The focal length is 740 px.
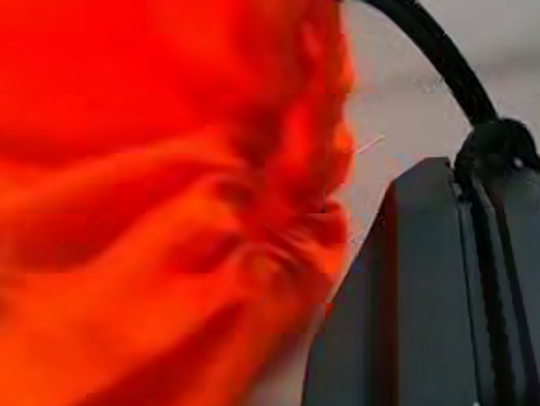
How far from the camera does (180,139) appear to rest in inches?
5.23

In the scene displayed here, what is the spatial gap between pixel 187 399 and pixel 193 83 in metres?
0.052

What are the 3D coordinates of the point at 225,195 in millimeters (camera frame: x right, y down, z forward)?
(-7, -1, 125)

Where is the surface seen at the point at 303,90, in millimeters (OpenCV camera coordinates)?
(6, -18, 119)

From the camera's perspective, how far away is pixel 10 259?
13.4cm

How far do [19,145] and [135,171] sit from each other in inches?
1.22

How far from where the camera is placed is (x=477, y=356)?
6.3 centimetres

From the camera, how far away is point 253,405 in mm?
125

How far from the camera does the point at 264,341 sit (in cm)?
12.1

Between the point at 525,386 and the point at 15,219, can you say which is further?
the point at 15,219

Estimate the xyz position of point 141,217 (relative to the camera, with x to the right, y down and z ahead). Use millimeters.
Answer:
(-21, 2, 129)

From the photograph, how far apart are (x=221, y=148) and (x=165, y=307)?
0.028m

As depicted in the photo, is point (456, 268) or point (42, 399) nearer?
point (456, 268)

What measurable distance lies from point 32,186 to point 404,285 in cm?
9.1

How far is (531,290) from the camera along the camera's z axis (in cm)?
6.6

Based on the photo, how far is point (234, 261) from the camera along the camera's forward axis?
4.76 inches

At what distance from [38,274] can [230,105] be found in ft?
0.139

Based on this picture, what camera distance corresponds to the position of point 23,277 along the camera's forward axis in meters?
0.131

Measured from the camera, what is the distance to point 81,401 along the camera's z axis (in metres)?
0.114

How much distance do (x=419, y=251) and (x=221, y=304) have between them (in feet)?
0.166
